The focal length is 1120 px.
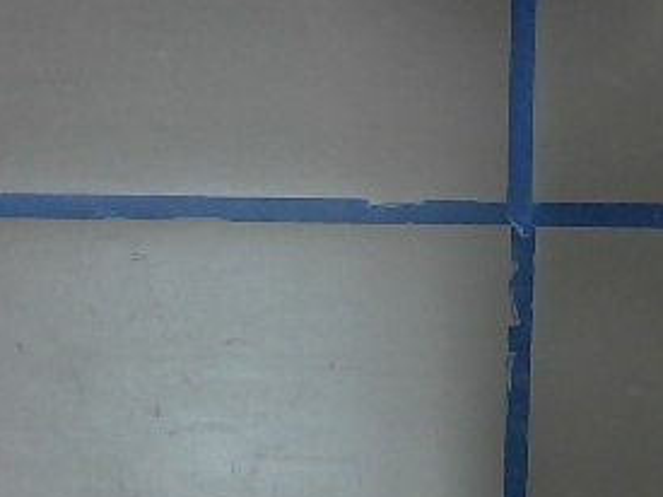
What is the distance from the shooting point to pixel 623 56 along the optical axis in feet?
1.478

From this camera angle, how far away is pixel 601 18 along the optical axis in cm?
45.0

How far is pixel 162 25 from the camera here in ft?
1.525

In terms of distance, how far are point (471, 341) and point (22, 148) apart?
0.200 meters

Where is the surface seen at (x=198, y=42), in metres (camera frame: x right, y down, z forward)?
(-0.053, -0.082, 0.464)

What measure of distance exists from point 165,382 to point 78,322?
44 millimetres

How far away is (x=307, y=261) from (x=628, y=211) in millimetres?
134

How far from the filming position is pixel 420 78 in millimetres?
458

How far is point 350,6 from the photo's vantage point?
45.8 centimetres

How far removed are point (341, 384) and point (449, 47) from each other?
0.478 ft

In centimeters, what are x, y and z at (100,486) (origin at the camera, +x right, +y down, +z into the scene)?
(-9.9, 10.2, 48.2)

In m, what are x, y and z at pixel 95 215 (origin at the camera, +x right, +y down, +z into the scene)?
(-0.097, -0.013, 0.473)

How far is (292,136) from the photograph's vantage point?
0.464m

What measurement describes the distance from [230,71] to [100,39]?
0.053m

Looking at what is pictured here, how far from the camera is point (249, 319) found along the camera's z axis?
47.1 cm

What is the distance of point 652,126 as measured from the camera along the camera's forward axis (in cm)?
45.1

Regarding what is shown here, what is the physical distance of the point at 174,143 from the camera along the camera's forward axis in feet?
1.535
